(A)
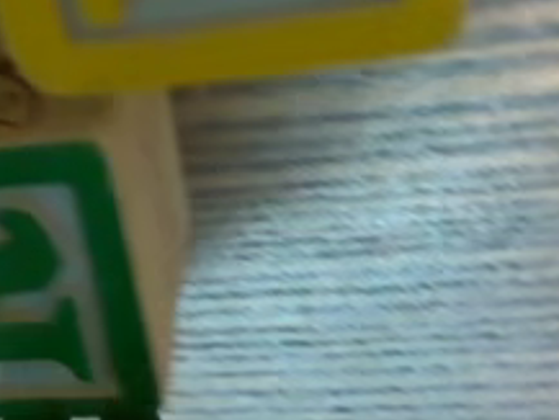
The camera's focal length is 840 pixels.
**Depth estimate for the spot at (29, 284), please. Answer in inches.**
approximately 2.7 inches

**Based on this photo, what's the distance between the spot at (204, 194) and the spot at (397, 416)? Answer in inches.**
approximately 1.7 inches

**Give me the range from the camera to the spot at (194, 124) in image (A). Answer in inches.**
approximately 3.7 inches

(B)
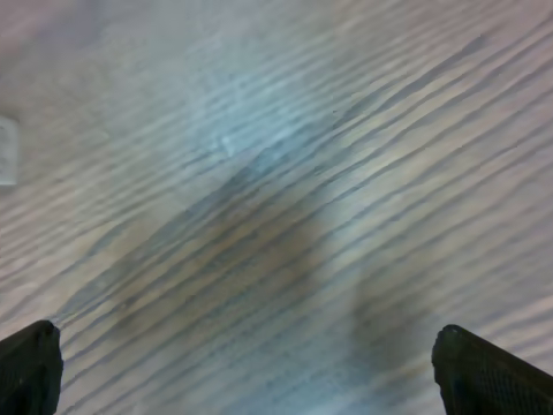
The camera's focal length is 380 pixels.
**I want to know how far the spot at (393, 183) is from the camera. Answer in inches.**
approximately 6.9 inches

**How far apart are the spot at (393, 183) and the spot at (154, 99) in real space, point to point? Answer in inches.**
approximately 4.6 inches

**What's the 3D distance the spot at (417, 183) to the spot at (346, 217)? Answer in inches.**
approximately 1.4 inches

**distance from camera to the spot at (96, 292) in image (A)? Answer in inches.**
approximately 2.7 inches

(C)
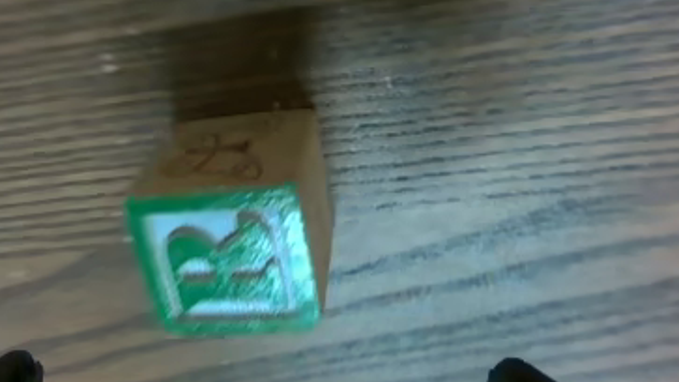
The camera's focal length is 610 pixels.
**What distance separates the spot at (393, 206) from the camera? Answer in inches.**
approximately 5.1 inches

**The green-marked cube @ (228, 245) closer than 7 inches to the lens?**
yes

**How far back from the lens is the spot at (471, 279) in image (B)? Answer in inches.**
approximately 7.1 inches

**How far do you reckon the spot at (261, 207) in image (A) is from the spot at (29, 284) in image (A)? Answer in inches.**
approximately 1.5 inches

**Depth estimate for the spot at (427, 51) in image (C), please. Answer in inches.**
approximately 4.4 inches

